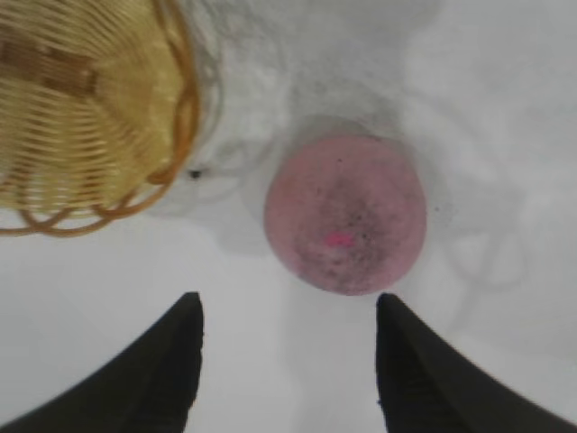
In this image, the depth of the point at (531, 138) is roughly 19 cm.
The z-distance from the camera to the point at (494, 279) is 21 cm.
Of the point at (214, 292) and the basket seen at (86, 118), the lower depth value goes to the basket seen at (86, 118).
The peach seen at (344, 216) appears at a camera distance of 16 cm.
Of the point at (167, 59) and the point at (203, 48), the shallower in depth is the point at (167, 59).
Measured from the camera, the point at (183, 309) is 11 cm away.
